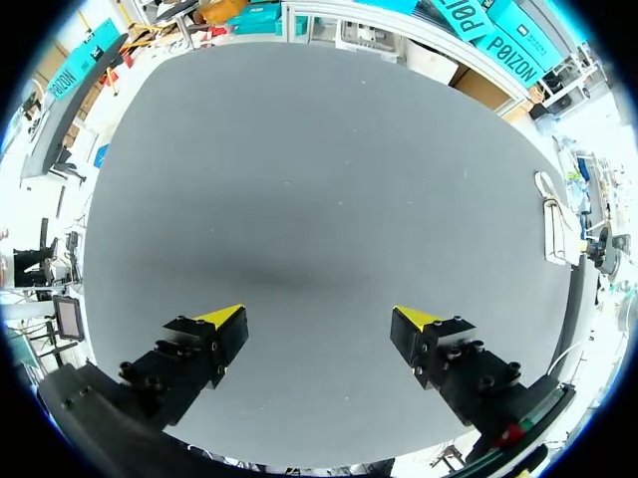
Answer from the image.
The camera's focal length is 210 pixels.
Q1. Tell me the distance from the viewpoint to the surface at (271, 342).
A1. 7.9 inches

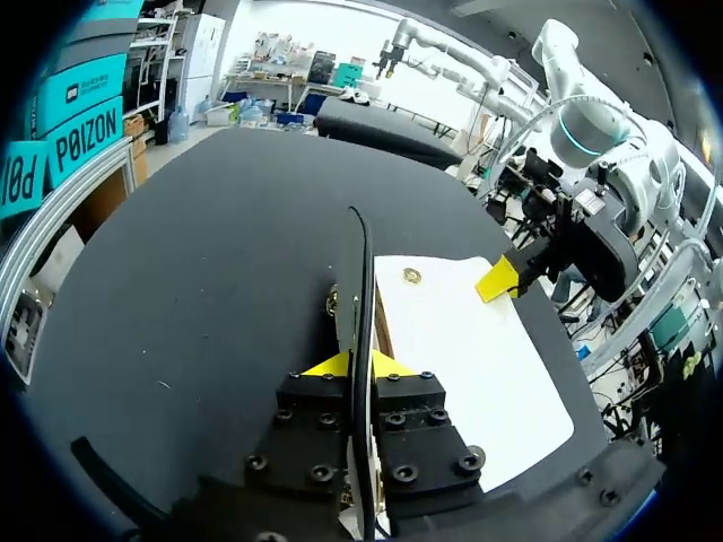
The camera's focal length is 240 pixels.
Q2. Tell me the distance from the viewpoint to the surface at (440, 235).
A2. 13.6 inches

